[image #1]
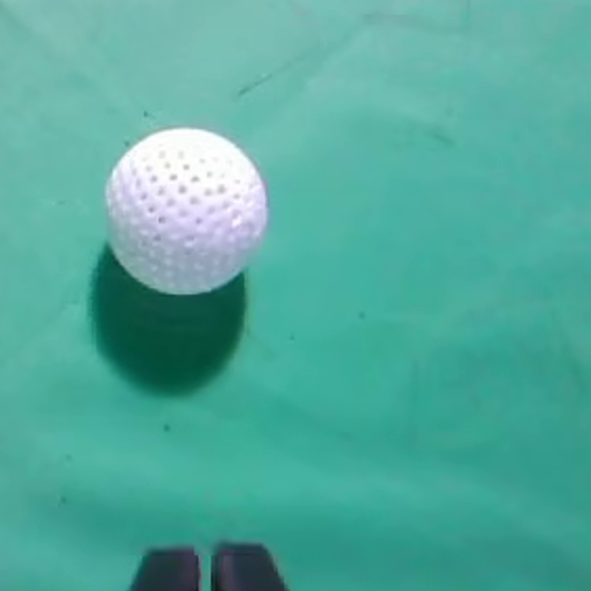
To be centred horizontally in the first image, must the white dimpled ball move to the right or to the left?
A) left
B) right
B
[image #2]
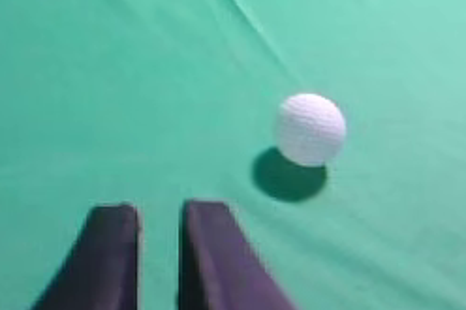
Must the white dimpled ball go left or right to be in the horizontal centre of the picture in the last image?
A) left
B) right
A
